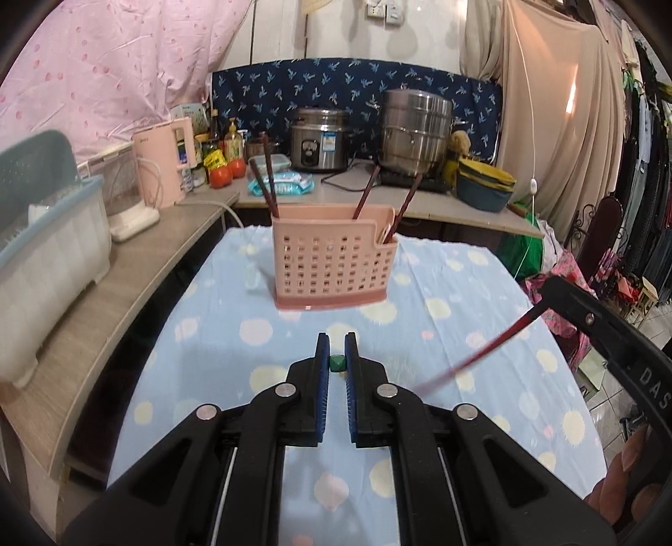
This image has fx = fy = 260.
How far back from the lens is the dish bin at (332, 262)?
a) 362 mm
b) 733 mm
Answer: a) 362 mm
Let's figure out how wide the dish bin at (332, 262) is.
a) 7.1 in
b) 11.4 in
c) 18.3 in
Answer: a) 7.1 in
